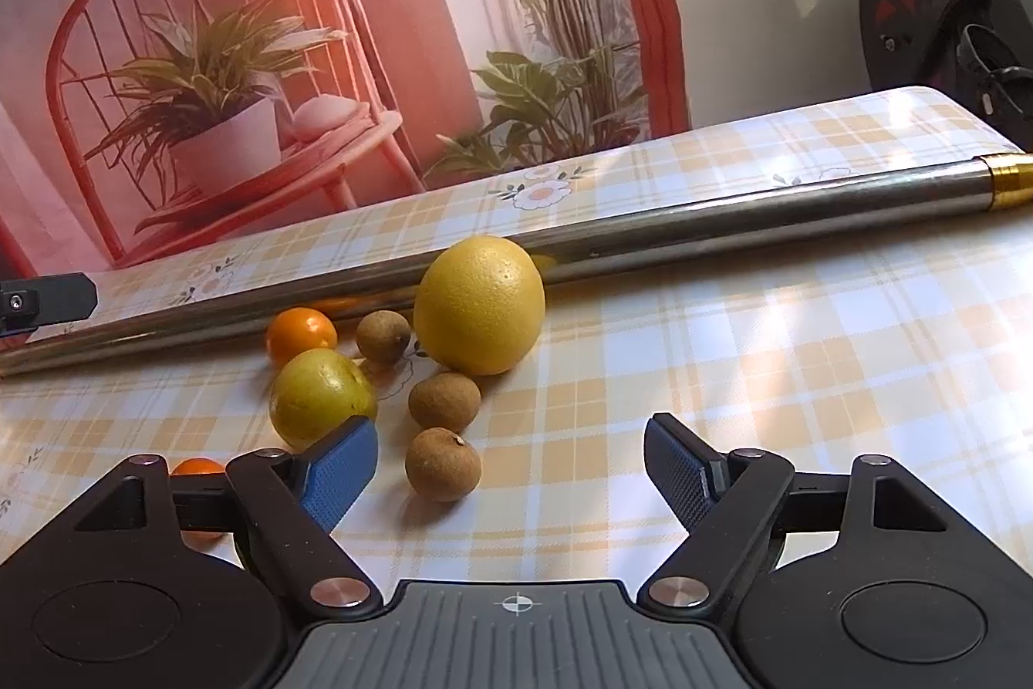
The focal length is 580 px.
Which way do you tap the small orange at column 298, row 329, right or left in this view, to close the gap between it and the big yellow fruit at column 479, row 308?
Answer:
right
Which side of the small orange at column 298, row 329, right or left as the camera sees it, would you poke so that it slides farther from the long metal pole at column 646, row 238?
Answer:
right
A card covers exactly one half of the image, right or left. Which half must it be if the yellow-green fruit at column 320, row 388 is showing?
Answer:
right
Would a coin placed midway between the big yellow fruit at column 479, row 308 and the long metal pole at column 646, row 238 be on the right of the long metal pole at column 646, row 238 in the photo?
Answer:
no
